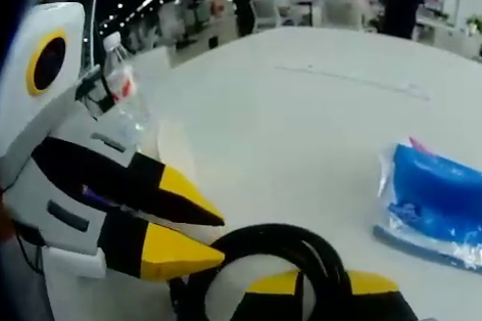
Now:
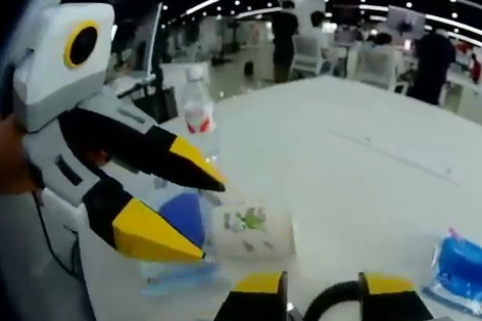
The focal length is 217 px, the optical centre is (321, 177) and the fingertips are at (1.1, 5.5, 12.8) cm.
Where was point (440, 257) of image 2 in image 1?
[394, 176]
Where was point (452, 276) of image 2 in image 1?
[423, 208]
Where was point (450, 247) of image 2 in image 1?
[409, 160]
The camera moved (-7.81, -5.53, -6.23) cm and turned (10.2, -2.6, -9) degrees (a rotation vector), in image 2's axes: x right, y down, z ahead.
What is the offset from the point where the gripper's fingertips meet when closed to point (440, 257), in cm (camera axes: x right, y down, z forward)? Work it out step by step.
Same point in image 1: (394, 176)
Lens distortion: too large to triangulate
Depth by eye: about 21.1 cm
Right of the camera: about 13.7 cm
Down from the camera: about 9.1 cm
Offset = (right, down, depth) - fingertips = (13.7, 9.1, 21.1) - (1.1, 5.5, 12.8) = (12.6, 3.6, 8.3) cm
Is that point where the fingertips would close? no
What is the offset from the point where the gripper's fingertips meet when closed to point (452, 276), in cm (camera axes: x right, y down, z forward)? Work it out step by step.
Same point in image 1: (423, 208)
Lens distortion: too large to triangulate
Depth by eye: about 20.4 cm
Right of the camera: about 15.6 cm
Down from the camera: about 11.7 cm
Offset = (right, down, depth) - fingertips = (15.6, 11.7, 20.4) - (1.1, 5.5, 12.8) = (14.5, 6.2, 7.6) cm
Is that point where the fingertips would close? no
